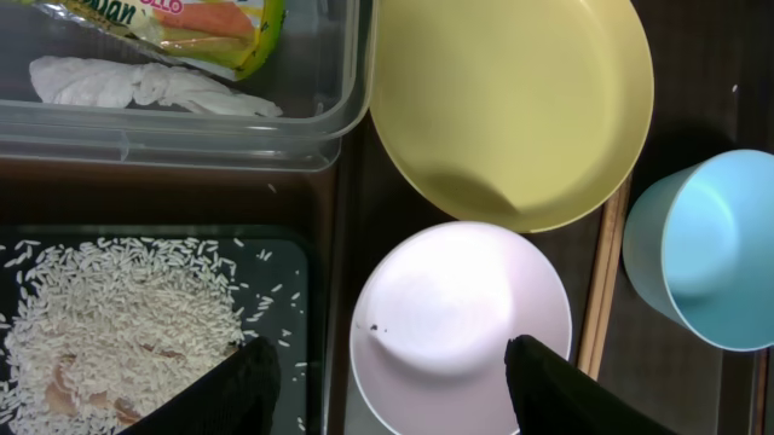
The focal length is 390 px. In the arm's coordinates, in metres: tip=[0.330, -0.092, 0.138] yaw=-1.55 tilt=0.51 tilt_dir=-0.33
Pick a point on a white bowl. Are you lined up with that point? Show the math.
White bowl: at (463, 290)
Where the gripper would land: (343, 279)
Gap right in the image ≈ 0.074 m
Gap up in the image ≈ -0.008 m
Image right, in the arm's axes = (cos(yaw), sin(yaw)) = (cos(-1.55), sin(-1.55)) = (0.021, -1.000)
Image up, in the arm's axes = (-sin(yaw), cos(yaw)) = (1.000, 0.021)
Move = gap right * image right + gap up * image up = 0.074 * (0.021, -1.000) + (-0.008) * (1.000, 0.021) = (-0.006, -0.074) m
Target = tip + move = (0.330, -0.092) + (-0.006, -0.074) = (0.324, -0.166) m
Distance to move = sqrt((-0.006)^2 + (-0.074)^2) = 0.074 m
Lined up (within 0.02 m)? 0.074 >= 0.02, so no
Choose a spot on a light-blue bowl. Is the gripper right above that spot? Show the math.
Light-blue bowl: at (699, 225)
Where the gripper would land: (343, 279)
Gap right in the image ≈ 0.251 m
Gap up in the image ≈ 0.035 m
Image right, in the arm's axes = (cos(yaw), sin(yaw)) = (cos(-1.55), sin(-1.55)) = (0.021, -1.000)
Image up, in the arm's axes = (-sin(yaw), cos(yaw)) = (1.000, 0.021)
Move = gap right * image right + gap up * image up = 0.251 * (0.021, -1.000) + 0.035 * (1.000, 0.021) = (0.040, -0.250) m
Target = tip + move = (0.330, -0.092) + (0.040, -0.250) = (0.370, -0.342) m
Distance to move = sqrt(0.040^2 + (-0.250)^2) = 0.253 m
Lined up (within 0.02 m)? 0.253 >= 0.02, so no
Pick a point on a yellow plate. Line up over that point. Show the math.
Yellow plate: at (512, 102)
Where the gripper would land: (343, 279)
Gap right in the image ≈ 0.106 m
Gap up in the image ≈ 0.113 m
Image right, in the arm's axes = (cos(yaw), sin(yaw)) = (cos(-1.55), sin(-1.55)) = (0.021, -1.000)
Image up, in the arm's axes = (-sin(yaw), cos(yaw)) = (1.000, 0.021)
Move = gap right * image right + gap up * image up = 0.106 * (0.021, -1.000) + 0.113 * (1.000, 0.021) = (0.115, -0.104) m
Target = tip + move = (0.330, -0.092) + (0.115, -0.104) = (0.445, -0.196) m
Distance to move = sqrt(0.115^2 + (-0.104)^2) = 0.155 m
Lined up already (within 0.02 m)? 0.155 >= 0.02, so no
